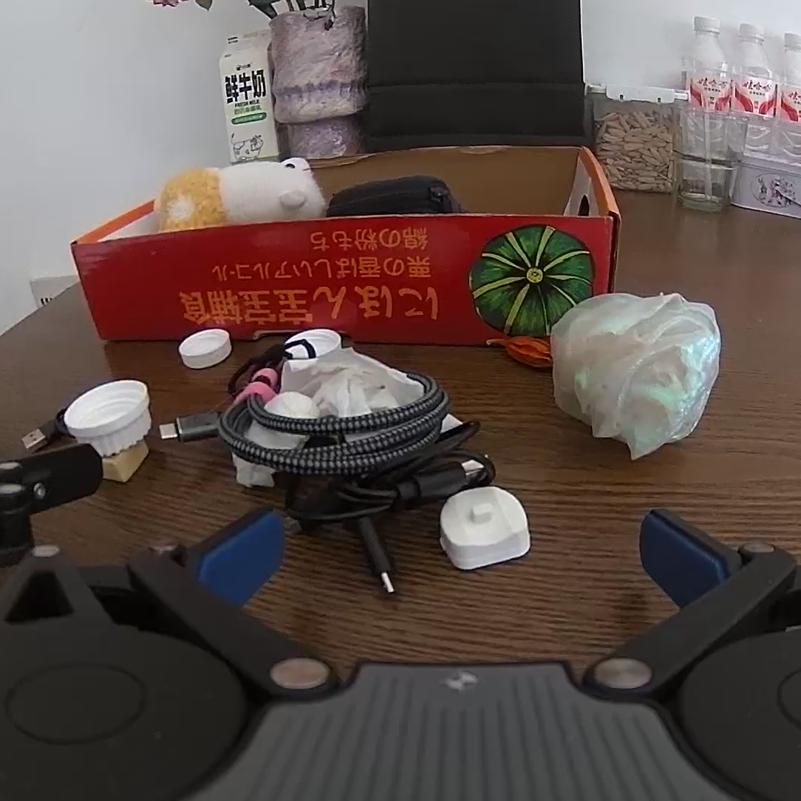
Query: What's the depth to the red cardboard box at (x=534, y=243)?
Result: Roughly 0.246 m
Query: I need the width of the small white plastic charger at (x=481, y=524).
Result: Roughly 0.028 m
Query: Depth of the plush toy at (x=242, y=193) from the viewer?
Result: Roughly 0.328 m
Query: Based on this photo, what's the distance between the red cardboard box at (x=534, y=243) and the plush toy at (x=242, y=193)?
Result: Roughly 0.206 m
Query: What's the depth to the small white plastic charger at (x=481, y=524)?
Result: Roughly 0.169 m
